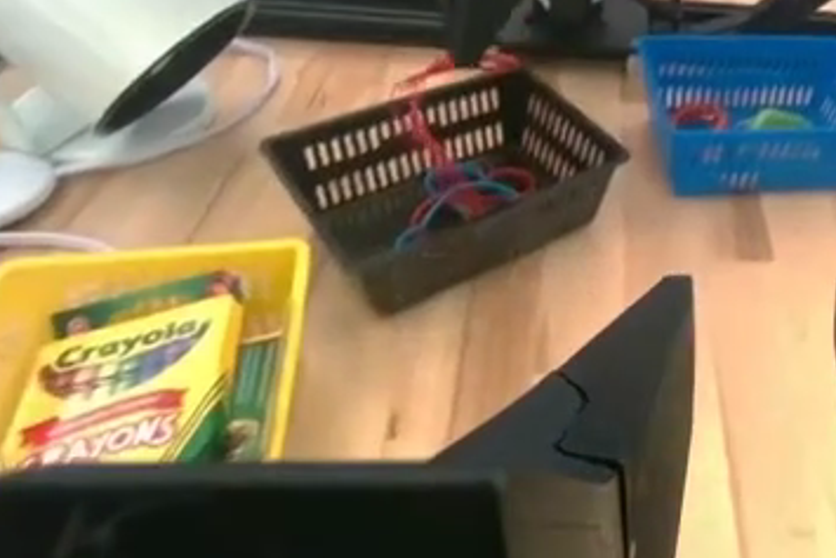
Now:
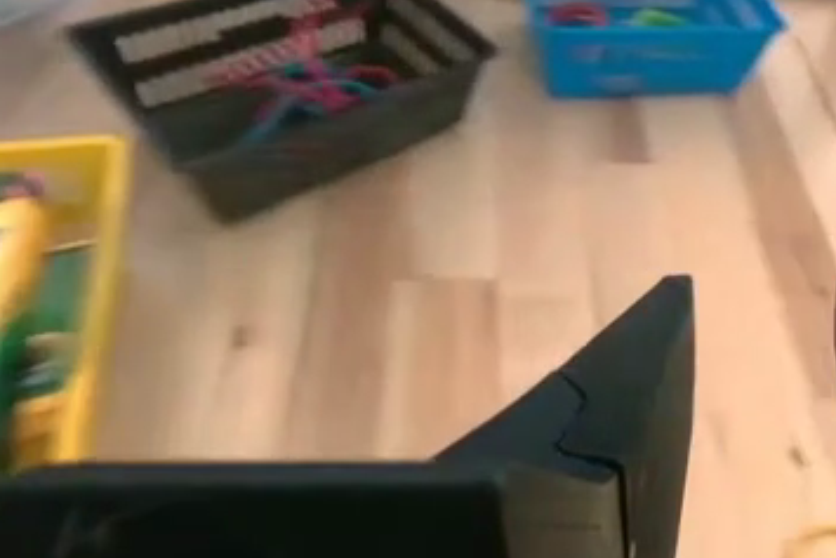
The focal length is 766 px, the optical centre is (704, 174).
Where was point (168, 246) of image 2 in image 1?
[334, 337]
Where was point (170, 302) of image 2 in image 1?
[335, 391]
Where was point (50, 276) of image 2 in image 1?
[243, 367]
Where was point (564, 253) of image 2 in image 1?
hidden
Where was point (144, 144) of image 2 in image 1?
[320, 245]
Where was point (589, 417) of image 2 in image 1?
on the gripper
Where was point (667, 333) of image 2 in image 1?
on the gripper
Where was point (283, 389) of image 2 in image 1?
hidden
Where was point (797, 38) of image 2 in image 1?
out of view
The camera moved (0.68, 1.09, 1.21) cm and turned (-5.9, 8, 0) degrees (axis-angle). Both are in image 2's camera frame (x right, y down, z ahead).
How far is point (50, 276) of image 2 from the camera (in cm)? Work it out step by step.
Match in image 1: (243, 367)
Lens distortion: too large to triangulate
Estimated depth ~ 26.3 cm
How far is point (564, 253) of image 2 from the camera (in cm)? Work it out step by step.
Match in image 1: hidden, so can't triangulate
Estimated depth ~ 37.5 cm
